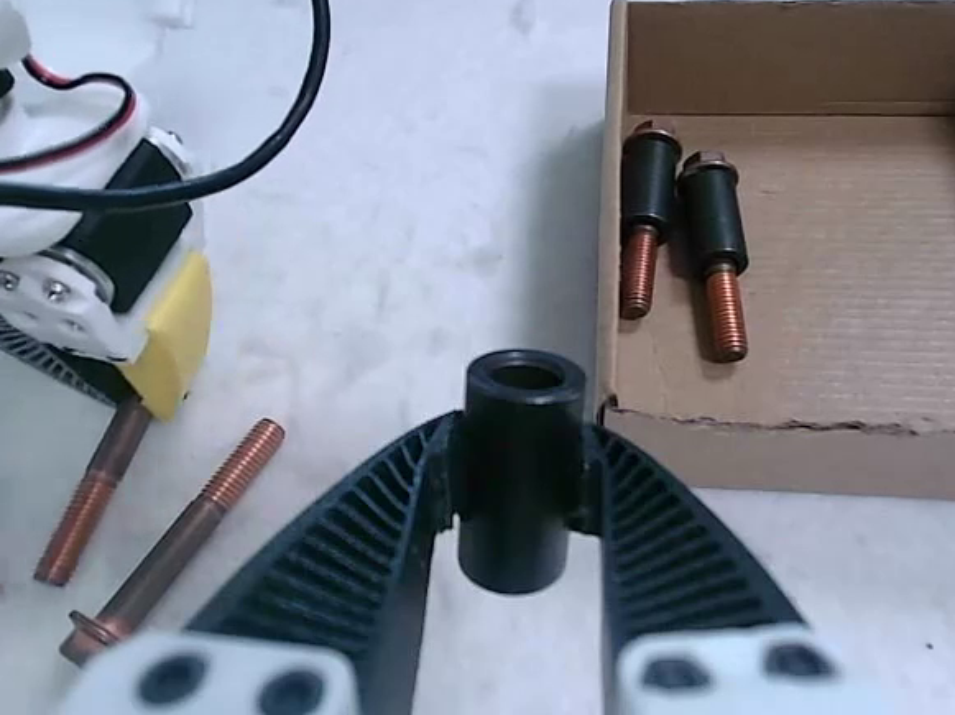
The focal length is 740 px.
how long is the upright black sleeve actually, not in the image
1.7in

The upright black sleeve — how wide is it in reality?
0.9in

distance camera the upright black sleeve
4.7in

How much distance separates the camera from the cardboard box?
6.8in

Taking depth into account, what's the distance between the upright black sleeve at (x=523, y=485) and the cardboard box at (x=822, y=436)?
3.4in

